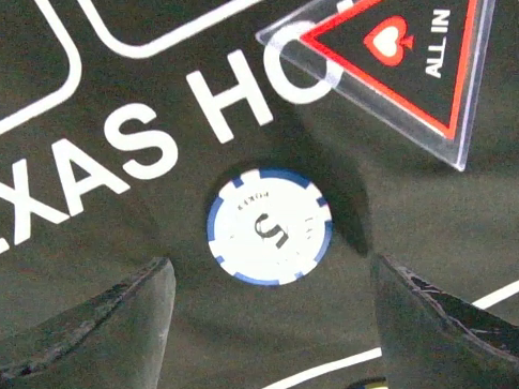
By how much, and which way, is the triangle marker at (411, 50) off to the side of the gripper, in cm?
Right: 4.0 cm.
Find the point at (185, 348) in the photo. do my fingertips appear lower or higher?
Higher.
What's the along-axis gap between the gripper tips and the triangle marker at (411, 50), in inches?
1.2 in.
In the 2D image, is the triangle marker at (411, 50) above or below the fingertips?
Above.
